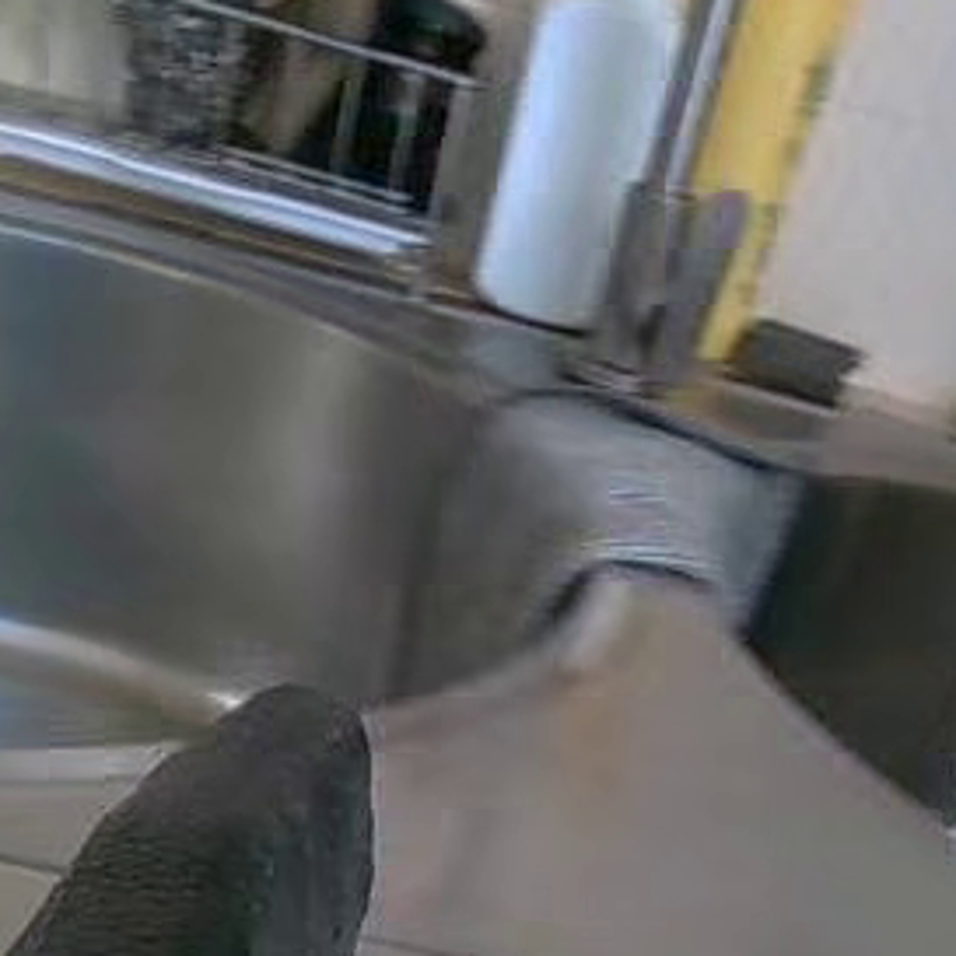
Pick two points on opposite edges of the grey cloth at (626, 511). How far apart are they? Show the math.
Actual size ~ 12.7 cm
Edges: (429, 552), (792, 477)
Size in pixels = sqrt((792 - 429)**2 + (552 - 477)**2) = 371 px
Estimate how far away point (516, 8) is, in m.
0.587
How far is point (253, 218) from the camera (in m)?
0.549
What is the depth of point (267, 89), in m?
0.539
